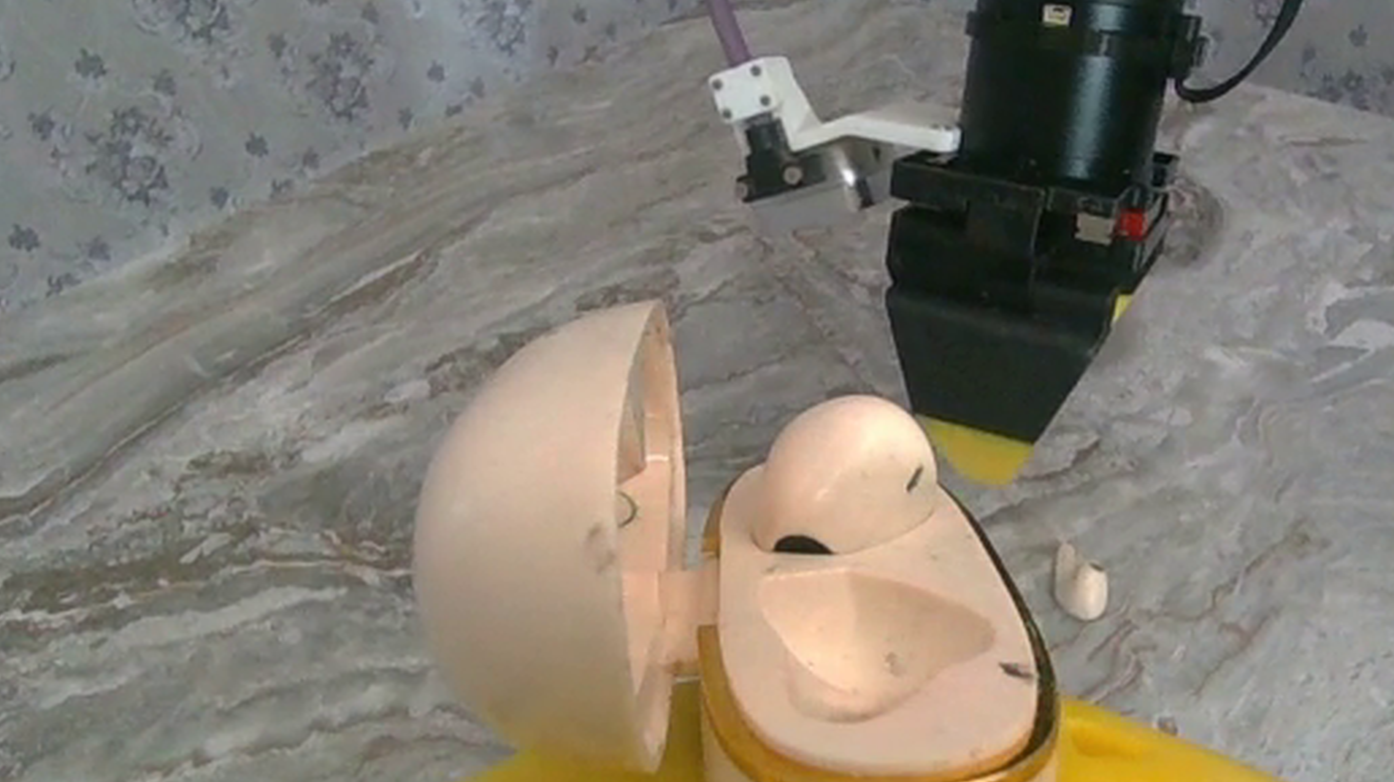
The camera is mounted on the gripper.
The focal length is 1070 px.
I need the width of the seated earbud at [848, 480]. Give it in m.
~0.013 metres.
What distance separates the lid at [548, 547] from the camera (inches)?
~2.6 inches.
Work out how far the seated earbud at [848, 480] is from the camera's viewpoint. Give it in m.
~0.076 metres.
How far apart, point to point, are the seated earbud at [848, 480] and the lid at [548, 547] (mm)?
~22 millimetres.
